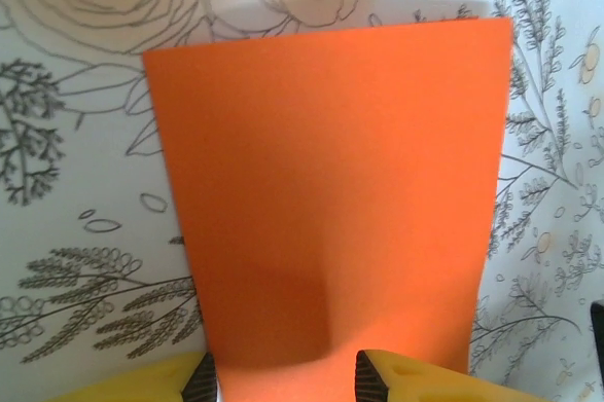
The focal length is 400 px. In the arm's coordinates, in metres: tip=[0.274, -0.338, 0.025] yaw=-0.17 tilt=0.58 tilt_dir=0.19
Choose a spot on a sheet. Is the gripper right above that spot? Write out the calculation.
Sheet: at (336, 179)
Spot straight below the gripper: (270, 351)
Gap right in the image ≈ 0.018 m
Gap up in the image ≈ 0.043 m
Image right, in the arm's axes = (cos(yaw), sin(yaw)) = (cos(-0.17), sin(-0.17)) = (0.986, -0.169)
Image up, in the arm's axes = (-sin(yaw), cos(yaw)) = (0.169, 0.986)
Move = gap right × image right + gap up × image up = 0.018 × (0.986, -0.169) + 0.043 × (0.169, 0.986) = (0.025, 0.039) m
Target = tip + move = (0.274, -0.338) + (0.025, 0.039) = (0.299, -0.299) m
Distance to move = √(0.025² + 0.039²) = 0.046 m
Lined up (within 0.02 m)? 0.046 ≥ 0.02, so no
